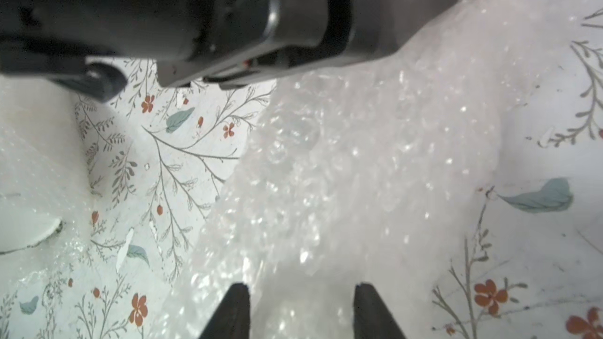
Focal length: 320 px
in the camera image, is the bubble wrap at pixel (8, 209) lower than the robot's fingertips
No
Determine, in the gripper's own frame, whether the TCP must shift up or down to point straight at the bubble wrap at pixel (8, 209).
Down
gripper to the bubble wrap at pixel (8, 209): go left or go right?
Left
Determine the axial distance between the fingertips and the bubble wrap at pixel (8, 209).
Approximately 0.117 metres
